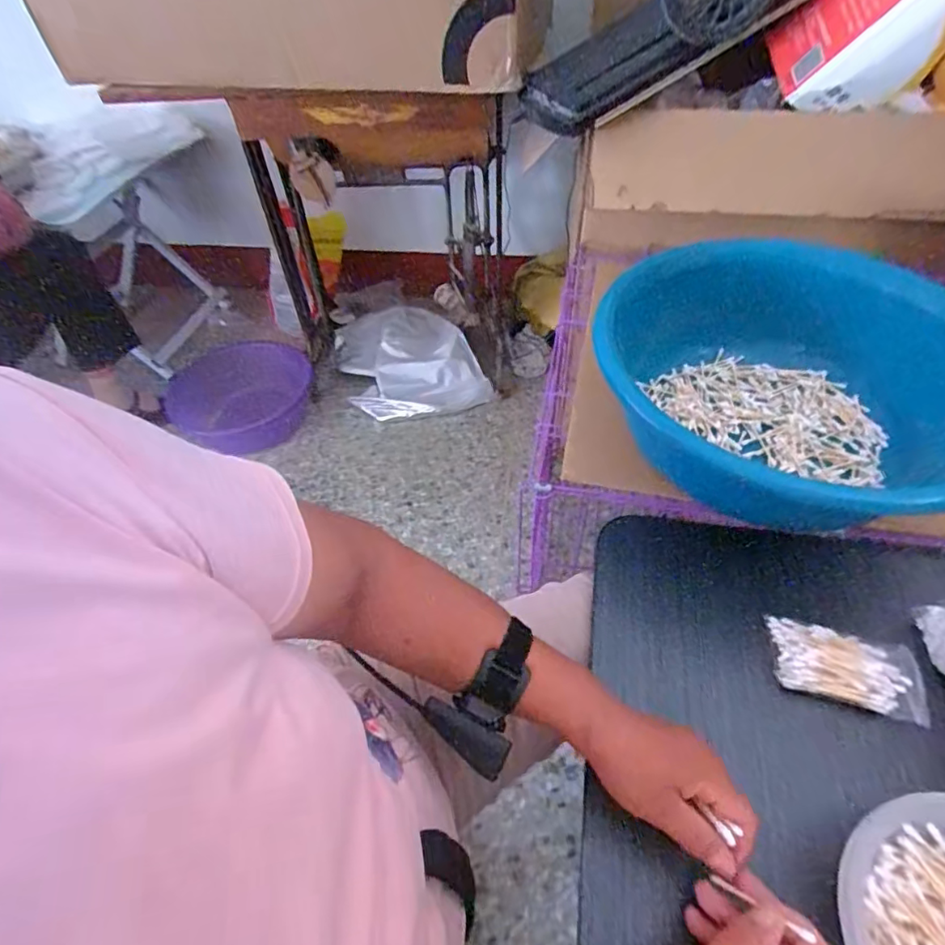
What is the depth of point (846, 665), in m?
0.46
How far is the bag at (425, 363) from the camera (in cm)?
153.9
